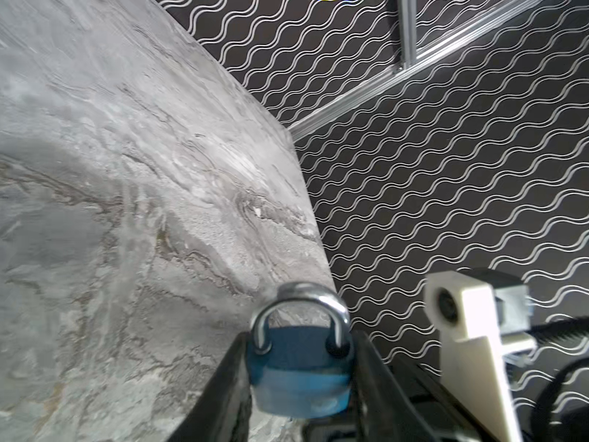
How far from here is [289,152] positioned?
71.5 centimetres

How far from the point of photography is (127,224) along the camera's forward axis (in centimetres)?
23.0

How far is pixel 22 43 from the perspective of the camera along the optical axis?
0.199m

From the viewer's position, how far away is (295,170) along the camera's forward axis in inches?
27.56

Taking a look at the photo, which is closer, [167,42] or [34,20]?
[34,20]

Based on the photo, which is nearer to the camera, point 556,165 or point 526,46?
point 556,165

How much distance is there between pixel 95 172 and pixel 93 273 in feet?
0.268

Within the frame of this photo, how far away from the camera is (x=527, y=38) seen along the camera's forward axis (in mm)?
558

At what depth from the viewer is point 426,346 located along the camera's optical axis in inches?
22.89

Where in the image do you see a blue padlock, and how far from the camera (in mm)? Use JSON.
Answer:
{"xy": [297, 376], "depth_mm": 83}

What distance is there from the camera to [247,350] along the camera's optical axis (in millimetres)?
89

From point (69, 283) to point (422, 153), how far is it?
0.710 meters

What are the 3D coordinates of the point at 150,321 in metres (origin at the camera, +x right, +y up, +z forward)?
(-0.122, -0.078, 0.220)

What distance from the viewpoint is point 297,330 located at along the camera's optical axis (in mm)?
90

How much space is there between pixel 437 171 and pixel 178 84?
23.63 inches

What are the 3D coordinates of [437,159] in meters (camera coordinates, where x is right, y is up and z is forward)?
(0.373, 0.151, 0.619)

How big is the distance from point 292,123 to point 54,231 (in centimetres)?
69.6

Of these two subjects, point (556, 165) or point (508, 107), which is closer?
point (556, 165)
